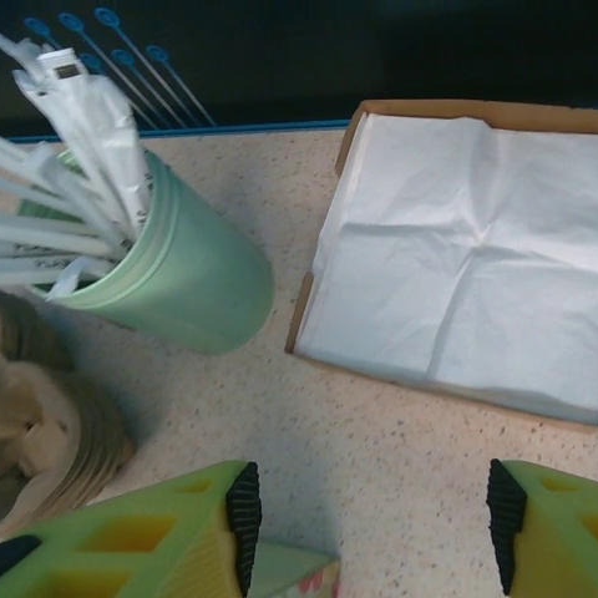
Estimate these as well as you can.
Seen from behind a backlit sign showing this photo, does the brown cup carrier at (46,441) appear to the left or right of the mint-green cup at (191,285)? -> Right.
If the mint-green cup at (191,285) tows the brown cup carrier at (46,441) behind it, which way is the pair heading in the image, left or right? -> Right.
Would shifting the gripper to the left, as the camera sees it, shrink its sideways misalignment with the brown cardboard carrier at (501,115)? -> No.
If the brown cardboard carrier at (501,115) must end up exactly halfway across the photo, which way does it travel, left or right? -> Left.
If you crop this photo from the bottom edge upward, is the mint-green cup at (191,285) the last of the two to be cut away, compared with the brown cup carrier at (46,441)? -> Yes.
